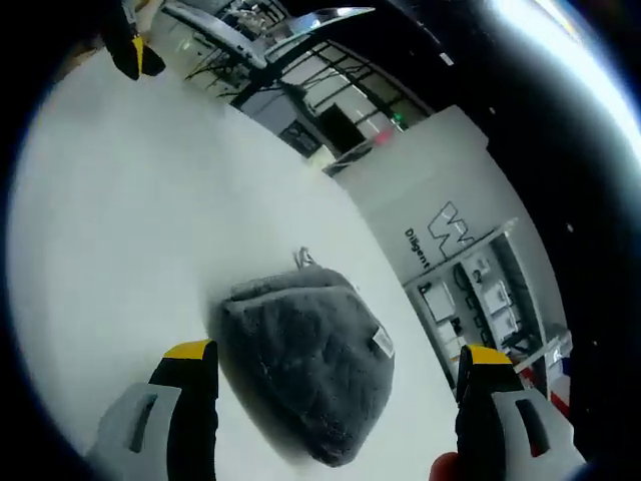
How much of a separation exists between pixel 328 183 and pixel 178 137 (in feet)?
2.040

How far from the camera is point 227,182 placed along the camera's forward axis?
246mm

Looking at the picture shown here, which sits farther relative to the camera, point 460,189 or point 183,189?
point 460,189

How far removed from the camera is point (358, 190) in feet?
8.746

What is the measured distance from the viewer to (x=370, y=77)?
3.036m

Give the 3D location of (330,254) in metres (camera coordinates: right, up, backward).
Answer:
(-0.005, -0.008, -0.419)

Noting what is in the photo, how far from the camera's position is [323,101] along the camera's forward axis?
3.409 meters

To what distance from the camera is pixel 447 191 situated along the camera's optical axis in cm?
234.1

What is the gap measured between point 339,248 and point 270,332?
364mm

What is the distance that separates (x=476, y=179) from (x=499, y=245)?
0.914 meters

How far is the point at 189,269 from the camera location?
0.143 meters

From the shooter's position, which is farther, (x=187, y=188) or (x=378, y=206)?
(x=378, y=206)

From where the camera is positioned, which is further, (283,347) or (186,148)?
(186,148)

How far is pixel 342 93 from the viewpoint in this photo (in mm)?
3268

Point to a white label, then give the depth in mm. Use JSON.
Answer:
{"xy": [381, 343], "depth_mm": 201}

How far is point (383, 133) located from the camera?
7.523 feet

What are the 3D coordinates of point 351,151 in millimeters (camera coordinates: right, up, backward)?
(237, 1254, -2500)

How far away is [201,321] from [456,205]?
2.807m
